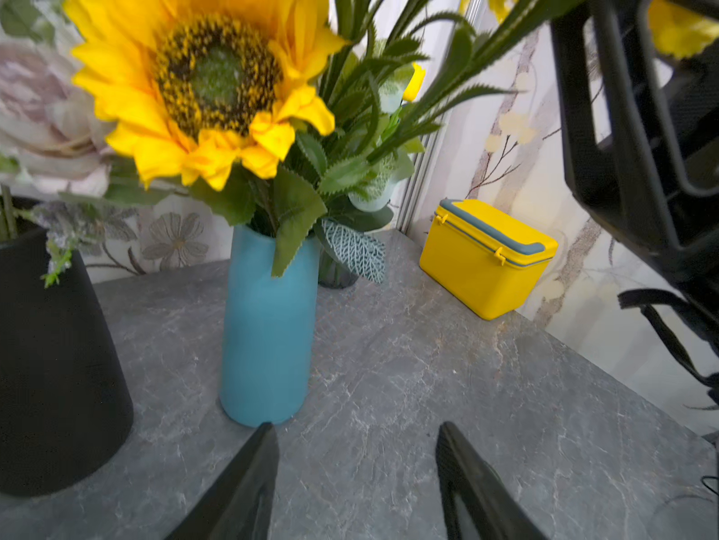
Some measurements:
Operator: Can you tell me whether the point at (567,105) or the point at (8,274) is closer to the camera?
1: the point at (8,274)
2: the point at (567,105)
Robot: 2: the point at (567,105)
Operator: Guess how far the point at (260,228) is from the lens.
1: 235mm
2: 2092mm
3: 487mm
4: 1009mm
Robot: 1: 235mm
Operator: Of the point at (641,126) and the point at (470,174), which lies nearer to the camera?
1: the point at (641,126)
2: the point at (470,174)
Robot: 1: the point at (641,126)
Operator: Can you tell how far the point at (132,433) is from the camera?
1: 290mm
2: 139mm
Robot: 1: 290mm
